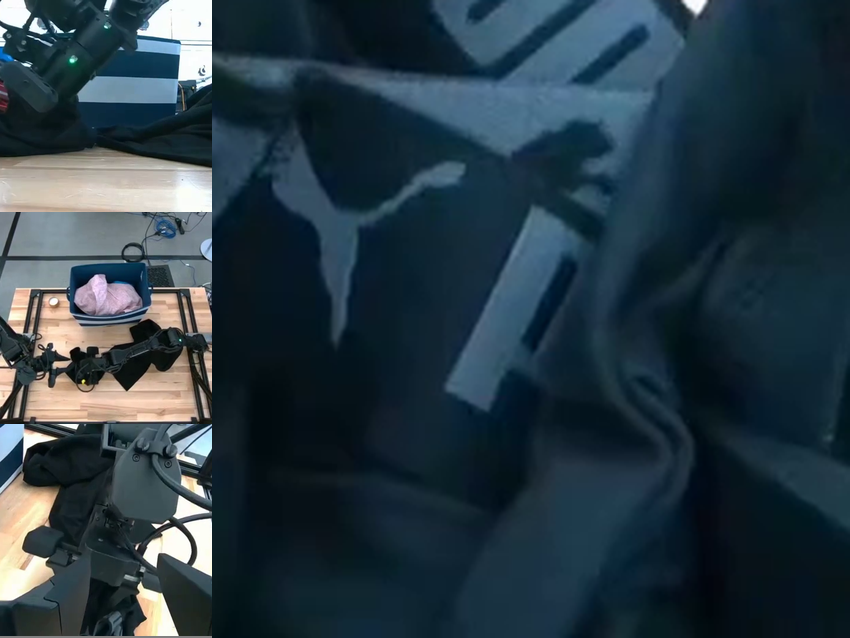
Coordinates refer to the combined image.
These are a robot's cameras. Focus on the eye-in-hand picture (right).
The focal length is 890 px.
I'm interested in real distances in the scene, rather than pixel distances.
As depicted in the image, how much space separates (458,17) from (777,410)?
0.060 metres

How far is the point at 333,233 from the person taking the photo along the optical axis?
0.308ft

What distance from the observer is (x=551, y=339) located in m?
0.096

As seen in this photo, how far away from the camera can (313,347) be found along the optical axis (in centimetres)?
9.7

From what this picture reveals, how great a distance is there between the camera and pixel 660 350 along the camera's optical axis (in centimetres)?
9.7

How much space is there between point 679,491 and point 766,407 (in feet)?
0.044

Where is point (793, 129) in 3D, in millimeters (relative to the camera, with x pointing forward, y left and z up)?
(96, -27, 20)

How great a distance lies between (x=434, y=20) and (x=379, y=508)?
60 millimetres

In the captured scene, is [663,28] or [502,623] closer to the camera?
[502,623]

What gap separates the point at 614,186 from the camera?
0.321ft

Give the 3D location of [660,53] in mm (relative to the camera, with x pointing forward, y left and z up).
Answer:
(111, -15, 33)

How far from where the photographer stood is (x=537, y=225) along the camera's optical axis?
96mm

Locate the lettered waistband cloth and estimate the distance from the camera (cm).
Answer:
[324,200], 9.3 cm

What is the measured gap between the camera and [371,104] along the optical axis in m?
0.091

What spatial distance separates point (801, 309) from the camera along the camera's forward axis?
96mm
